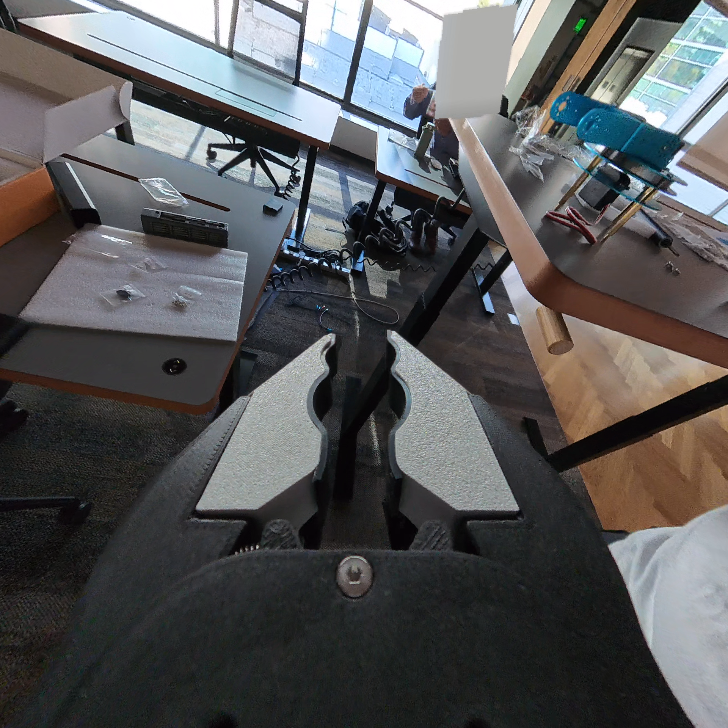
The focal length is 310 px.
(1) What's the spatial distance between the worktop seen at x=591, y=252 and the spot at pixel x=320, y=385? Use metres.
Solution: about 0.369 metres
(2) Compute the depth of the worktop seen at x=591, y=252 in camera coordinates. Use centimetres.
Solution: about 33.0 centimetres
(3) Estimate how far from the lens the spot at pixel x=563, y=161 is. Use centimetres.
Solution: about 63.2 centimetres
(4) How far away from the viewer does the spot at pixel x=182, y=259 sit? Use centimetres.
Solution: about 65.2 centimetres
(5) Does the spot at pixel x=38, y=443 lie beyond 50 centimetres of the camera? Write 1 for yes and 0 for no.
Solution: 1
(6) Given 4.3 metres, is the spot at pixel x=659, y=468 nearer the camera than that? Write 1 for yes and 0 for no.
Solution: 1
